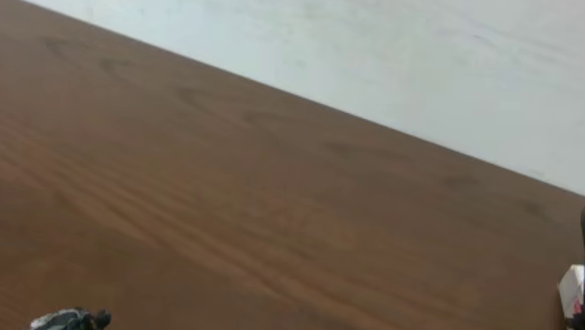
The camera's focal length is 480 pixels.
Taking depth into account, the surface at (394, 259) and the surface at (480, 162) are 258 mm apart.
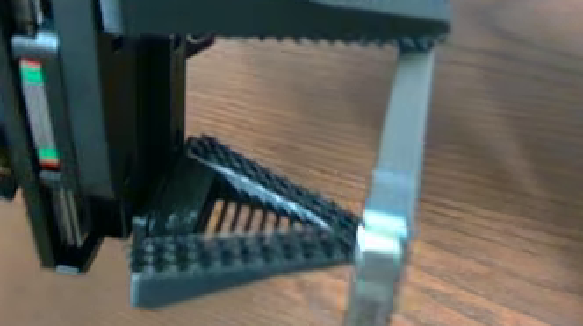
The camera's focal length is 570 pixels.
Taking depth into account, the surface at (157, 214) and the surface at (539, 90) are 290 mm apart.
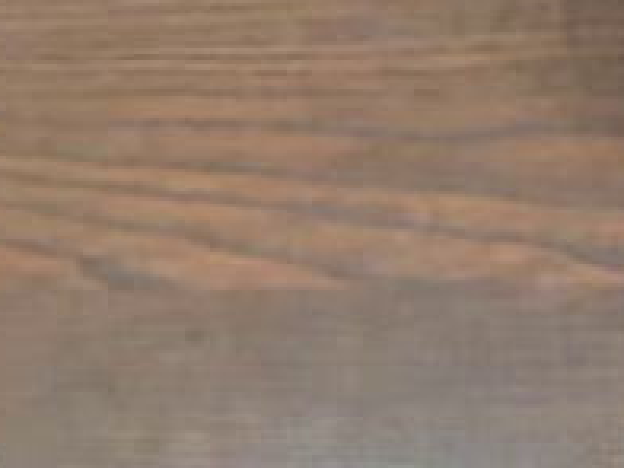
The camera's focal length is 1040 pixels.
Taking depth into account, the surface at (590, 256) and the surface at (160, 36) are 181 mm apart.
